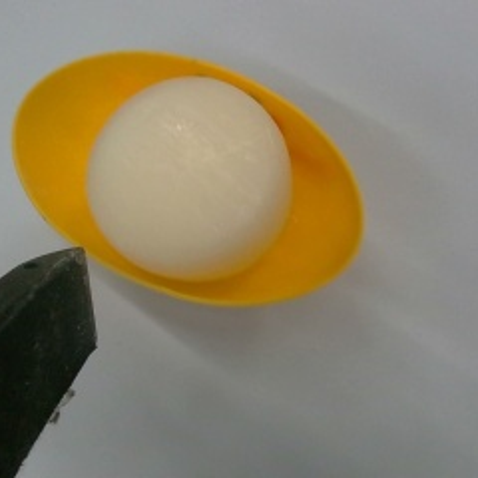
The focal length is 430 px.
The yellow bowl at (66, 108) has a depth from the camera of 0.162 m.
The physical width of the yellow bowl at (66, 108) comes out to 0.082 m.
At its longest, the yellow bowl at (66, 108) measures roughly 0.129 m.
